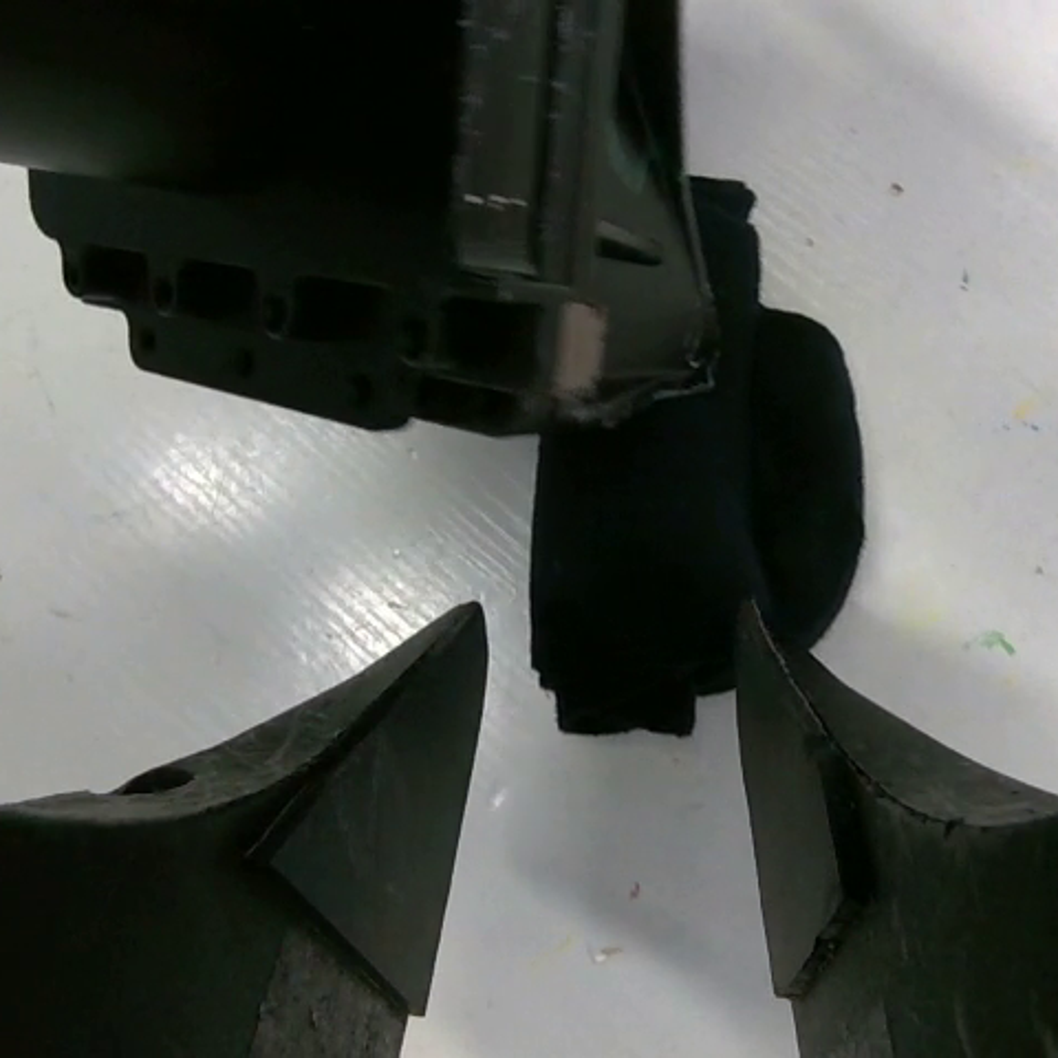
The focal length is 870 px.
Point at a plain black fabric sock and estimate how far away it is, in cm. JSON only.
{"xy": [719, 501], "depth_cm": 16.6}
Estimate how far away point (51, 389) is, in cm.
19.9
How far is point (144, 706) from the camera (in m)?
0.19
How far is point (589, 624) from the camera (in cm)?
16.4
